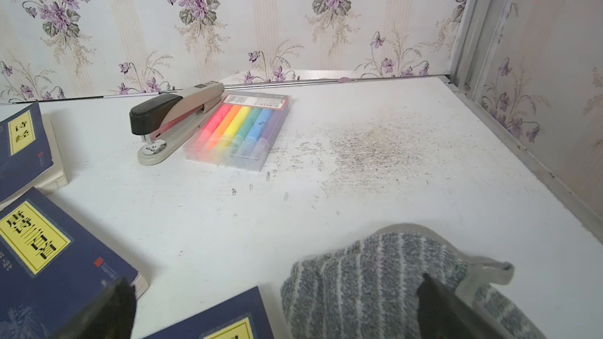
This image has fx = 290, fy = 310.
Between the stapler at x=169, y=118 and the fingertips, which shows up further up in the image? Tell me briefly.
The stapler at x=169, y=118 is further up in the image.
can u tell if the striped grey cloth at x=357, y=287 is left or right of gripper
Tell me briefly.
From what I can see, right.
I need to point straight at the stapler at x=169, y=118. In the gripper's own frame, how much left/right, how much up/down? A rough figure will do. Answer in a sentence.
To line the gripper up with the stapler at x=169, y=118 in its own frame, it should move 0.12 m to the left and 0.05 m down.
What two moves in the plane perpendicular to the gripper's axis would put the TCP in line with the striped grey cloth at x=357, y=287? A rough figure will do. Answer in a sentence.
You'd move 0.05 m to the right and 0.07 m down.
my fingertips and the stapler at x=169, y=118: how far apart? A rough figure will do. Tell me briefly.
Looks like 0.29 m.
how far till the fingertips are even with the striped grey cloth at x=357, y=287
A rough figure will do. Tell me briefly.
Approximately 0.05 m.
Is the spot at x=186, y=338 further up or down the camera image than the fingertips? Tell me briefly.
In the camera image, the spot at x=186, y=338 appears further down.
